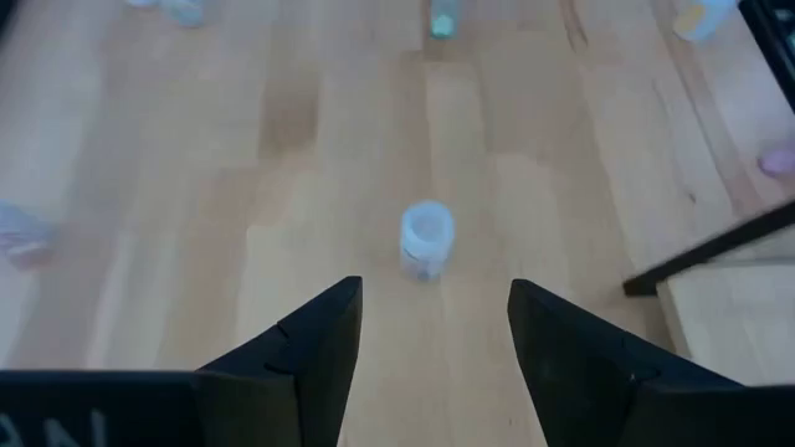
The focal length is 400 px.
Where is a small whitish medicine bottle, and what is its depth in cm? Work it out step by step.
Pixel: (429, 224)
Opposite edges: (401, 240), (452, 240)
Apparent size = 452 - 401 = 51 px
True size ≈ 3.0 cm
Distance = focal length * true size / apparent size = 400 * 3.0 / 51 = 23.5 cm
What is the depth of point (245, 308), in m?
0.276
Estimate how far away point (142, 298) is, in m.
0.277
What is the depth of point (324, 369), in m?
0.070
